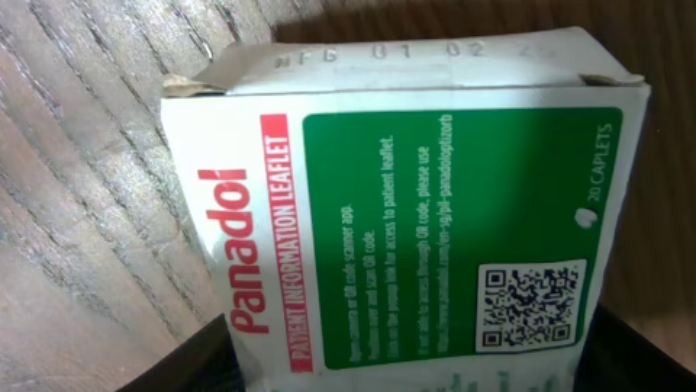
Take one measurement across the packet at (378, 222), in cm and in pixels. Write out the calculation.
Physical size ~ 4.8 cm
Edge pixels: (197, 232), (619, 210)
Size in the image = sqrt((619 - 197)**2 + (232 - 210)**2) = 423 px
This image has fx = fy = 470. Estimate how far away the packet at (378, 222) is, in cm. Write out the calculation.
Depth = focal length * physical size / size in the image = 470 * 4.8 / 423 = 5.3 cm
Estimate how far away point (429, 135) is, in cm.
4.9
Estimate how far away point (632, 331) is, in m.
0.069
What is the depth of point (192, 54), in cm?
7.7
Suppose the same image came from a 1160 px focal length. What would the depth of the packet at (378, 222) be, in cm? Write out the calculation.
Depth = focal length * physical size / size in the image = 1160 * 4.8 / 423 = 13.2 cm
